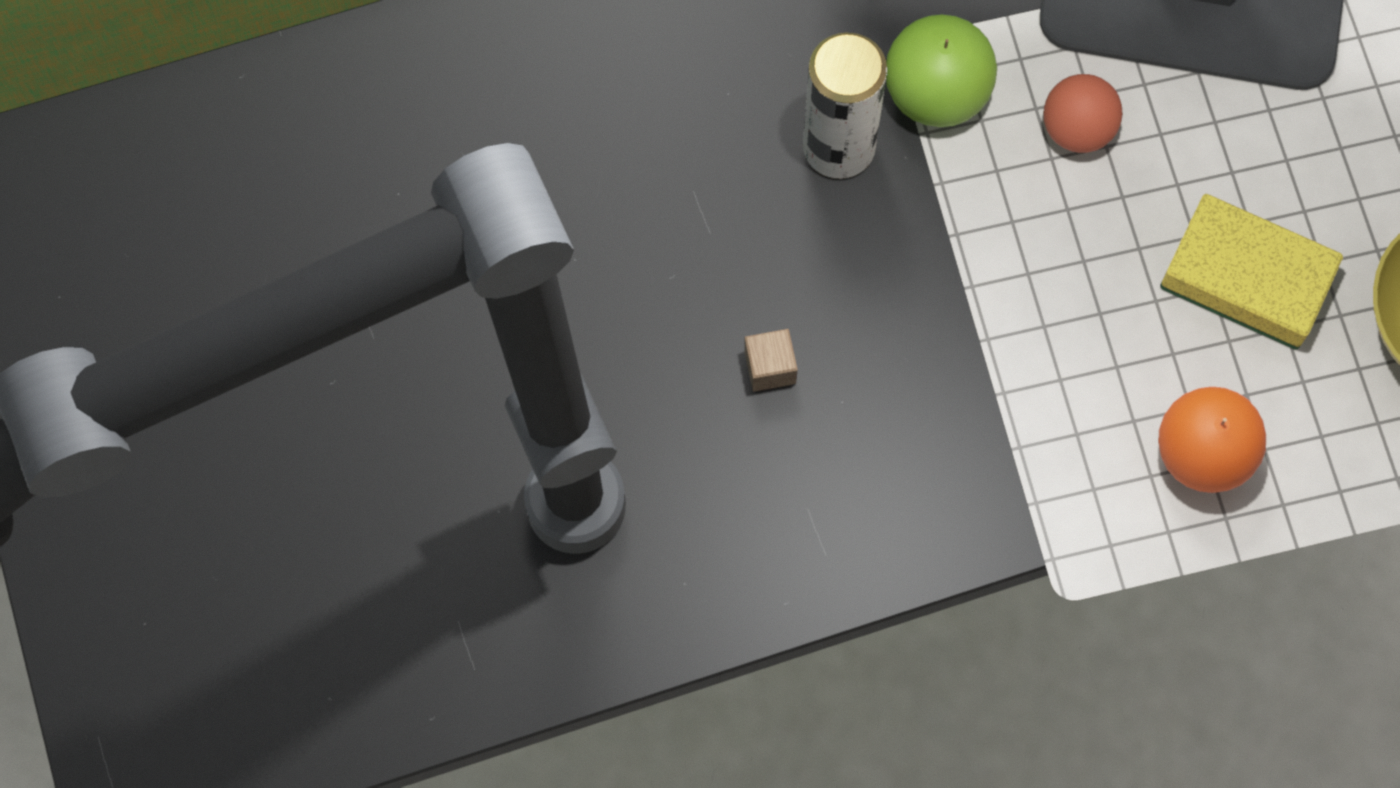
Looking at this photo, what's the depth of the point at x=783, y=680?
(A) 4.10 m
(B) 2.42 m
B
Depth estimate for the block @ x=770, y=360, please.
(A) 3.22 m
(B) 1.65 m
B
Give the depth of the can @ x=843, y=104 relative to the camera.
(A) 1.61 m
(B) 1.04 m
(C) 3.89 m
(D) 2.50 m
A
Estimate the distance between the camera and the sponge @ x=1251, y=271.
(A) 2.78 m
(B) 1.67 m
B
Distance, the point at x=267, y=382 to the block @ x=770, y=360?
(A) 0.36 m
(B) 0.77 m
A
